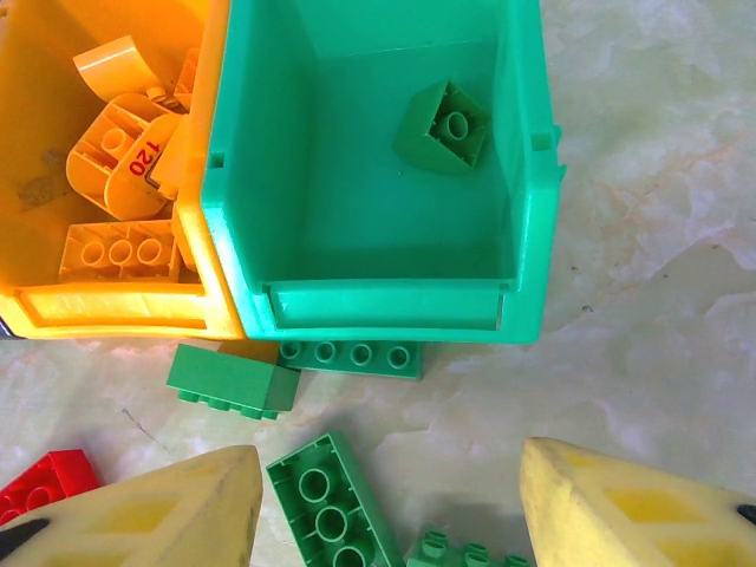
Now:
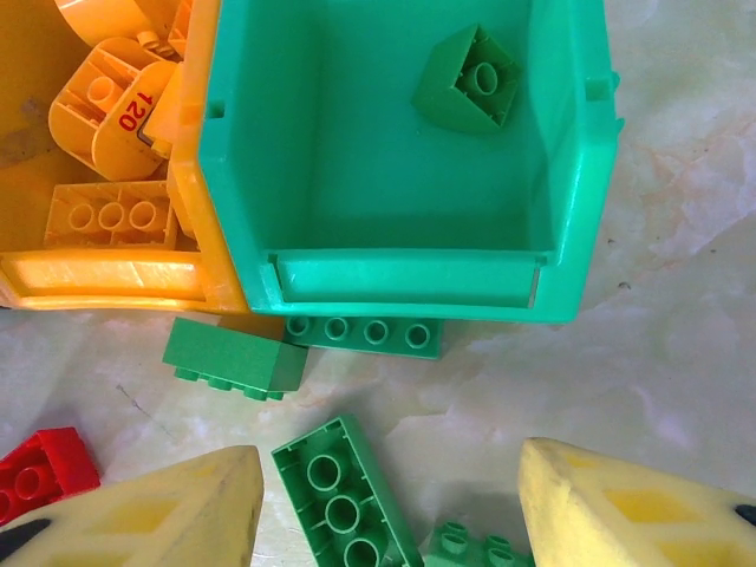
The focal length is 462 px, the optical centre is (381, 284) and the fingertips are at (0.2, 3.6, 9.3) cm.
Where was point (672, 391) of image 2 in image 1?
[633, 404]
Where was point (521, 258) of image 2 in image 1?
[487, 285]
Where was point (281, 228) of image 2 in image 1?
[274, 262]
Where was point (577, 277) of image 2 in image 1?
[535, 302]
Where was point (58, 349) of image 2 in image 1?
[67, 375]
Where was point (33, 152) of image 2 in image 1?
[51, 196]
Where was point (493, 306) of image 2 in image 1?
[464, 329]
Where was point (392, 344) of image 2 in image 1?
[376, 365]
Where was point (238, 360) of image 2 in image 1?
[235, 382]
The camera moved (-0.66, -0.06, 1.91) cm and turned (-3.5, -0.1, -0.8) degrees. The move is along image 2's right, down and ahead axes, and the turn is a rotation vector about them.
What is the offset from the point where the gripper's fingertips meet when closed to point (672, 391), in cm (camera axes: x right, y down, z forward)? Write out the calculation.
Same point in image 1: (633, 404)
Lens distortion: small
Corrected for the turn = (633, 404) rotated by (3.5, 0.1, 0.8) degrees = (629, 378)
Parallax in x = 629 - 672 = -43 px
Pixels from centre = 629 - 381 = 248 px
Depth = (focal length * move right - pixels from centre * move ahead) / parallax = (462 * (-0.66) - 248 * 1.91) / (-43) = (-304.92 - 473.68) / (-43) = -778.6 / (-43) = 18.1 cm
Right of the camera: about 11.6 cm
Down from the camera: about 4.3 cm
From the fingertips = (right, down, depth) - fingertips = (11.6, 4.3, 18.1) - (0.2, 3.6, 9.3) = (11.4, 0.7, 8.8) cm
Between the fingers? no
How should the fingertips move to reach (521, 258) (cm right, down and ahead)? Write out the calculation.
Same point in image 1: (487, 285)
Lens distortion: small
Corrected for the turn = (487, 285) rotated by (3.5, 0.1, 0.8) degrees = (488, 258)
Parallax in x = 488 - 521 = -33 px
Pixels from centre = 488 - 381 = 107 px
Depth = (focal length * move right - pixels from centre * move ahead) / parallax = (462 * (-0.66) - 107 * 1.91) / (-33) = (-304.92 - 204.37) / (-33) = -509.29 / (-33) = 15.4 cm
Right of the camera = (x - centre x) * depth / focal length = (521 - 381) * 15.4 / 462 = 4.7 cm
Down from the camera = (y - centre y) * depth / focal length = (258 - 284) * 15.4 / 462 = -0.9 cm
From the fingertips = (right, down, depth) - fingertips = (4.7, -0.9, 15.4) - (0.2, 3.6, 9.3) = (4.5, -4.5, 6.1) cm
Between the fingers? no
